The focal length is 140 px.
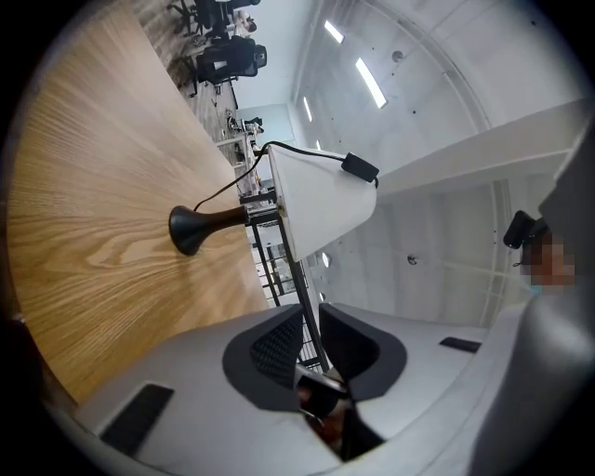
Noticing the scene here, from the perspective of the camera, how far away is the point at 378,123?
2.417m

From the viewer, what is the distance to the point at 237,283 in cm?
46.1

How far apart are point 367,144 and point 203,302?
422.6 cm

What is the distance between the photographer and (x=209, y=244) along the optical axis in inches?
13.78

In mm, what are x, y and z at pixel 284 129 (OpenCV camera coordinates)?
(-685, -4635, 5152)

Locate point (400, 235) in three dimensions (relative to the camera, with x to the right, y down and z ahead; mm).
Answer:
(2309, -37, 2837)

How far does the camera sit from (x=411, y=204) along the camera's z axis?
2.348 metres

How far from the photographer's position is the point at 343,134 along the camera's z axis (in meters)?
3.652

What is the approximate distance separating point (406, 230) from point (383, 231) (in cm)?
72.7

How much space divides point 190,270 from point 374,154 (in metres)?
4.048

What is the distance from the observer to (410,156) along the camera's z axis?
2138mm

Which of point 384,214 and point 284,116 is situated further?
point 284,116

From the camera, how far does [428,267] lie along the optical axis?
226.4 centimetres

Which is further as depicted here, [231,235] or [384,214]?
[384,214]

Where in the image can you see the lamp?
(316, 200)

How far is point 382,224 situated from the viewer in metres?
3.300

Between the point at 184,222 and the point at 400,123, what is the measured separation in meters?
3.600

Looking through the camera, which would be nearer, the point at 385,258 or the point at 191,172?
the point at 191,172
